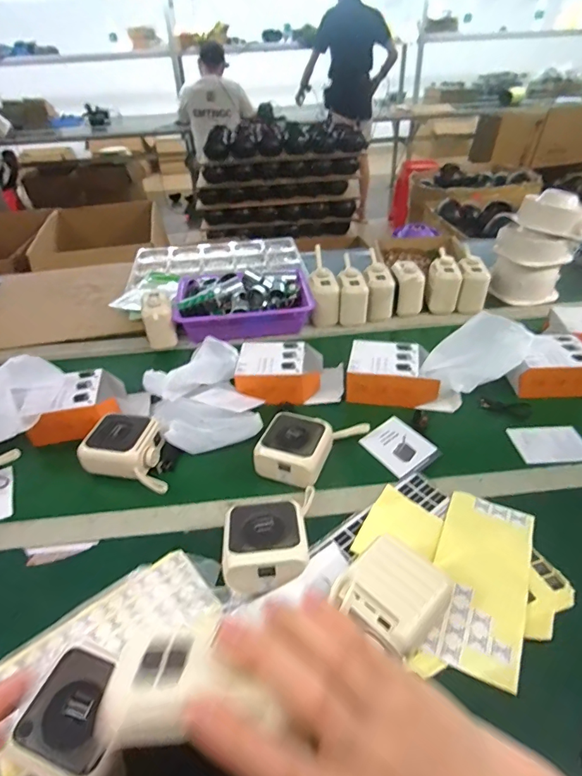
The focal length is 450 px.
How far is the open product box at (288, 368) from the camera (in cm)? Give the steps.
Opposite edges: (234, 372), (343, 372)
Actual span ≈ 18.7 cm
Span in the image = 343 - 234 = 109 px
Depth = focal length * actual span / span in the image = 450 * 18.7 / 109 = 77.2 cm
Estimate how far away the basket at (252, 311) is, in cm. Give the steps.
Opposite edges: (173, 313), (313, 299)
Actual span ≈ 29.2 cm
Span in the image = sqrt((313 - 173)^2 + (313 - 299)^2) = 141 px
Depth = focal length * actual span / span in the image = 450 * 29.2 / 141 = 93.2 cm
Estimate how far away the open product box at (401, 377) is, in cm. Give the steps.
Opposite edges: (345, 384), (460, 395)
Actual span ≈ 19.2 cm
Span in the image = sqrt((460 - 345)^2 + (395 - 384)^2) = 116 px
Depth = focal length * actual span / span in the image = 450 * 19.2 / 116 = 74.5 cm
